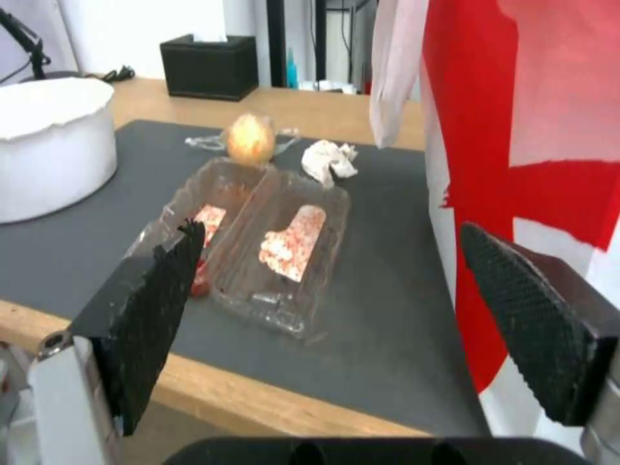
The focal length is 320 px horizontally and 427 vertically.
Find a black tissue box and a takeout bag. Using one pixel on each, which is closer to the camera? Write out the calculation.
Black tissue box: pixel (205, 70), depth ~ 75.1 cm
Takeout bag: pixel (520, 78), depth ~ 15.8 cm
Compare the depths: 15.8 < 75.1
Closer to the camera: takeout bag
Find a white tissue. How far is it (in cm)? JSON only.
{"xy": [323, 154], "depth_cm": 49.1}
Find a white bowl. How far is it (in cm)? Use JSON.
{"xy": [59, 149], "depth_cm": 40.1}
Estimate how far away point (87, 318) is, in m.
0.077
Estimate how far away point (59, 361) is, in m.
0.066
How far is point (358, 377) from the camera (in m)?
0.257
